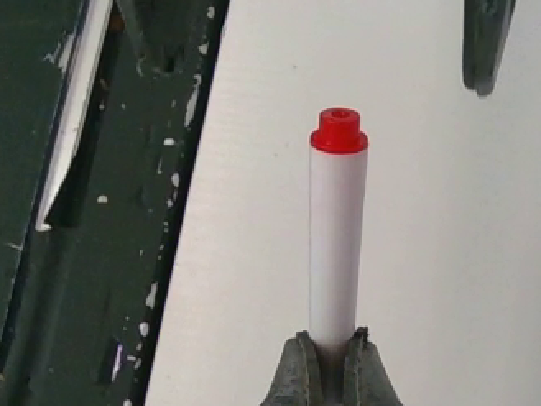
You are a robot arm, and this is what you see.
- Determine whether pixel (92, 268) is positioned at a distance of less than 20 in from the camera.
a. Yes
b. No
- a. Yes
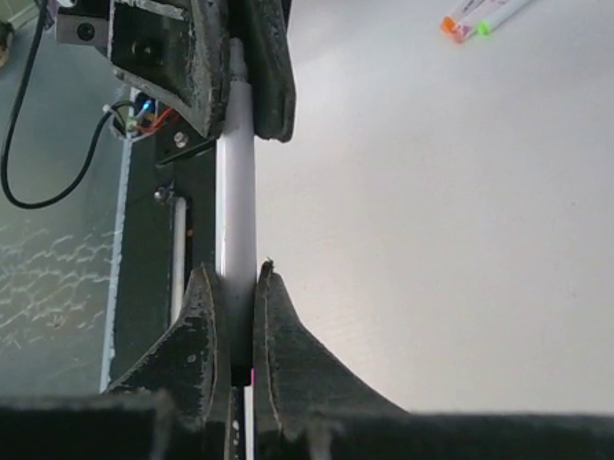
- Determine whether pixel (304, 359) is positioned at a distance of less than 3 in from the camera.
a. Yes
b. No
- b. No
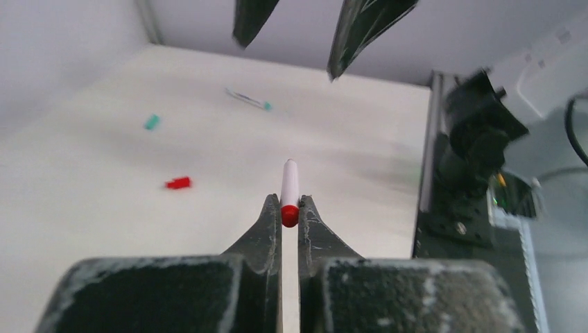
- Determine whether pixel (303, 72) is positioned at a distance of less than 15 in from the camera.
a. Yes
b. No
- b. No
